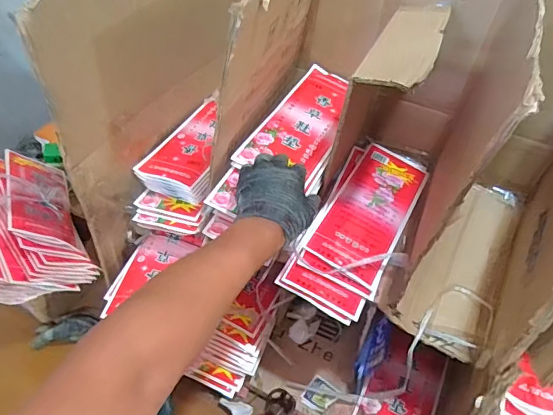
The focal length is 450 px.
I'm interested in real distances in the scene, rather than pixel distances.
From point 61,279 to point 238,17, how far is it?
0.511 metres

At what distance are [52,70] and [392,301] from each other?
0.551 m

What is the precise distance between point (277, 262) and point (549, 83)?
0.497m

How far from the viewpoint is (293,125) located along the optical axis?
0.727 metres

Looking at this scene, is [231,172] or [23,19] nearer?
[23,19]

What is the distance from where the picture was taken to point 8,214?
0.712m

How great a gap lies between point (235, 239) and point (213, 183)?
0.678ft

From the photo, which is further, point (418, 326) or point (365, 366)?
point (365, 366)

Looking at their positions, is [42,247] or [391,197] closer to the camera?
[42,247]

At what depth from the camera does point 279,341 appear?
848mm

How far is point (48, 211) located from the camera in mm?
755

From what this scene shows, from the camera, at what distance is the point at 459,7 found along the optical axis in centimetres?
68.5

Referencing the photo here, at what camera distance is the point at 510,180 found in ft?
2.718

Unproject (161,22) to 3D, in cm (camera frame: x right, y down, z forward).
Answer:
(-17.7, -28.2, 67.5)

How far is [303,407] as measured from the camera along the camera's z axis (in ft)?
2.509

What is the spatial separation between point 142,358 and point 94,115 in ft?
1.341

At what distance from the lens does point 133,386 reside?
0.311 metres

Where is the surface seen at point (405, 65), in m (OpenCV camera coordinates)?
(0.159, -0.176, 0.570)

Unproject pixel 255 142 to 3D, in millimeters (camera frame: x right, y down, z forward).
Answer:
(-33, -100, 689)

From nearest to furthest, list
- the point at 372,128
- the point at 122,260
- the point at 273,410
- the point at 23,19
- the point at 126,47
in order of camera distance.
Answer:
1. the point at 23,19
2. the point at 126,47
3. the point at 273,410
4. the point at 122,260
5. the point at 372,128

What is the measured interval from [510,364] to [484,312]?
0.232 meters

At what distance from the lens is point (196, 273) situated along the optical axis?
40.2 centimetres

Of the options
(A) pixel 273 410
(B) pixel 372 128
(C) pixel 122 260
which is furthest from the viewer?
(B) pixel 372 128
